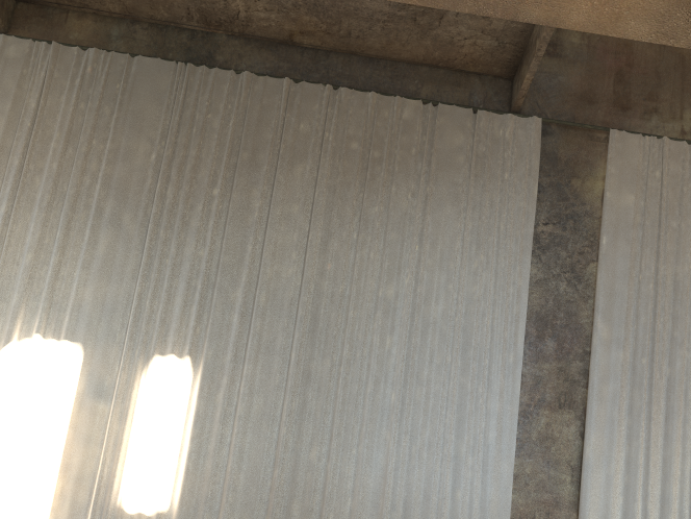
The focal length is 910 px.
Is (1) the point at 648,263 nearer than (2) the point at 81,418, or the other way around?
(2) the point at 81,418

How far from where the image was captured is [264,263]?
12243mm

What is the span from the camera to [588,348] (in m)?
12.3

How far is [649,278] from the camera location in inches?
492

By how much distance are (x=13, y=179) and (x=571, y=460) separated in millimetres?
8219

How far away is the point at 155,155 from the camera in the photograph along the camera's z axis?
12799 mm

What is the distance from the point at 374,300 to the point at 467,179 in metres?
2.25

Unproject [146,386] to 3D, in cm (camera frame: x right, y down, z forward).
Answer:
(-252, 159, 1147)

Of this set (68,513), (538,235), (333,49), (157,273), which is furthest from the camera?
(333,49)

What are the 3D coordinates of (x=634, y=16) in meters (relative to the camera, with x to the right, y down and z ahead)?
(1.25, -1.04, 4.18)

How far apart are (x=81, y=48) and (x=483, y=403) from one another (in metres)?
7.45

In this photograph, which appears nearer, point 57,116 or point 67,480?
point 67,480

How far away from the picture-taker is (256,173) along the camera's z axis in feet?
42.0

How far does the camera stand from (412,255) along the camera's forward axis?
12.4m

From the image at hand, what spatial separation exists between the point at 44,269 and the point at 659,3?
9636mm

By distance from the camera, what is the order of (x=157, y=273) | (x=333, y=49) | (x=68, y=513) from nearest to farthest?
(x=68, y=513) → (x=157, y=273) → (x=333, y=49)

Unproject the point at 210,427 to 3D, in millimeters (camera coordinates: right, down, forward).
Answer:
(-1698, 2099, 11347)

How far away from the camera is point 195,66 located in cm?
1343

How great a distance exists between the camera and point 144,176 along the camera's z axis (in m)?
12.7

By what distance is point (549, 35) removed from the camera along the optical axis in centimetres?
1204

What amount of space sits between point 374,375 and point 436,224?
233cm

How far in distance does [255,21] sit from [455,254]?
4.34 metres

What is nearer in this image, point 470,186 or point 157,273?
point 157,273
